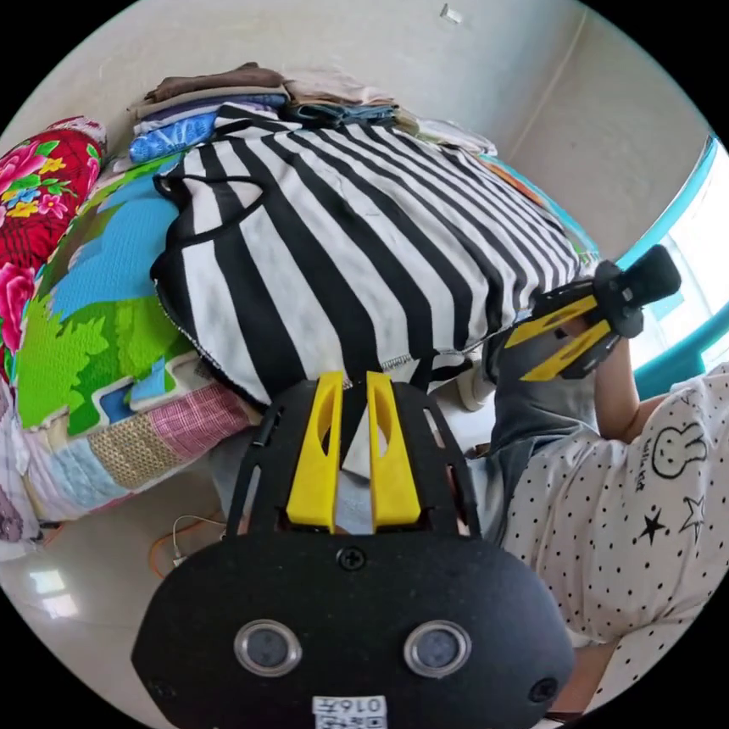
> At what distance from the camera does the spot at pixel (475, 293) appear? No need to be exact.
approximately 10 inches
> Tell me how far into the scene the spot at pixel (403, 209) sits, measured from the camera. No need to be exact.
approximately 11 inches
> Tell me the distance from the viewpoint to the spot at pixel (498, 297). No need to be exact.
approximately 11 inches
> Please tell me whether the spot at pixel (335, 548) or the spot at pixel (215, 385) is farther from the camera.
the spot at pixel (215, 385)
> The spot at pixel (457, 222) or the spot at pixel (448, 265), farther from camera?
the spot at pixel (457, 222)
